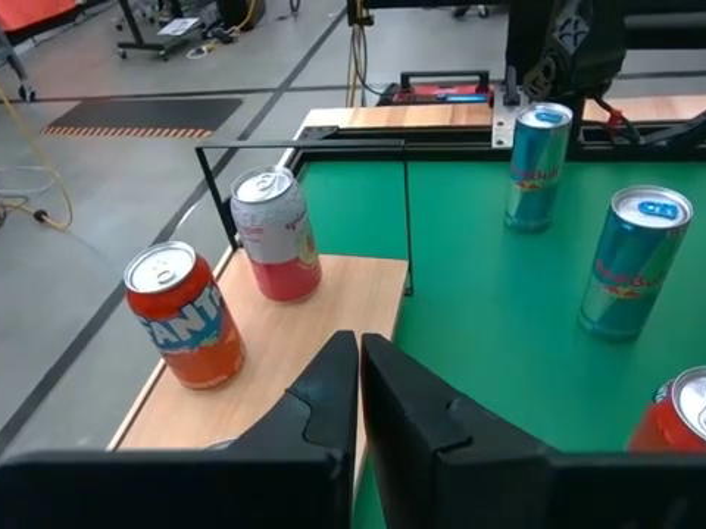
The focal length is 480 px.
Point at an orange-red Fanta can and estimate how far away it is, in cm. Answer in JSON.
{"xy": [183, 315], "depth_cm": 34.4}
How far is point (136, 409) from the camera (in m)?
0.445
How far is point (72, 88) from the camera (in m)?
3.790
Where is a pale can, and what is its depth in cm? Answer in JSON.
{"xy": [278, 234], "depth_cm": 40.6}
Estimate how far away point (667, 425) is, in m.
0.260
